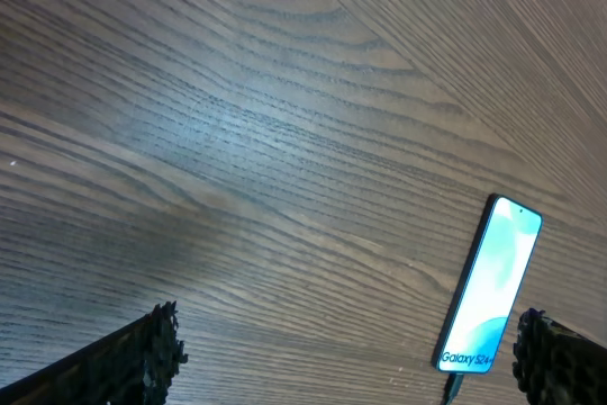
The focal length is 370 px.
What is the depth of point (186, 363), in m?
0.201
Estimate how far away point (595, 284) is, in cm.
44.0
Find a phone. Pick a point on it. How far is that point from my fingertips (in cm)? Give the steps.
Where the fingertips would meet: pixel (347, 332), depth ≈ 9.5 cm
Phone: pixel (509, 228), depth ≈ 31.5 cm
Ahead = object depth - fingertip depth = 31.5 - 9.5 = 22.0 cm
Right of the fingertips ≈ 13.8 cm
Down from the fingertips ≈ -1.2 cm
Distance = √(ahead² + right² + down²) = √(22.0² + 13.8² + (-1.2)²) = 26.0 cm
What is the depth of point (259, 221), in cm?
20.8
